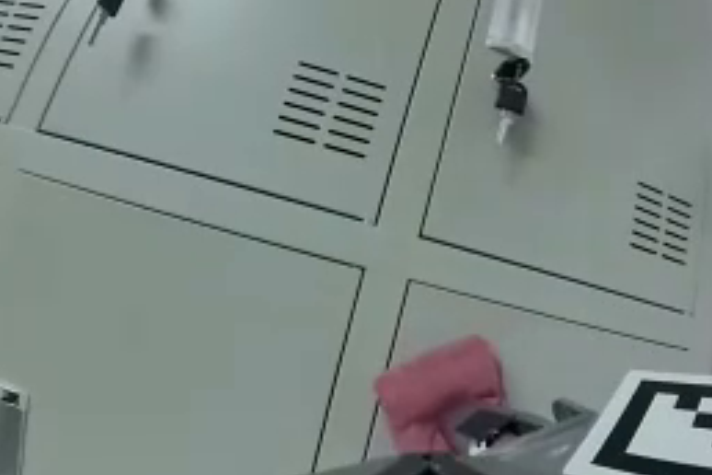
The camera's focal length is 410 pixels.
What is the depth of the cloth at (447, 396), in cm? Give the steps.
Real size ≈ 8.2 cm
Edge pixels: (386, 425), (504, 371)
Apparent size = sqrt((504 - 386)^2 + (425 - 371)^2) = 130 px
Depth = focal length * real size / apparent size = 410 * 8.2 / 130 = 25.9 cm
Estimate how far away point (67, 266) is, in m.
0.23
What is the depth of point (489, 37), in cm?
31.5
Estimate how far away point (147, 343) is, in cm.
24.2
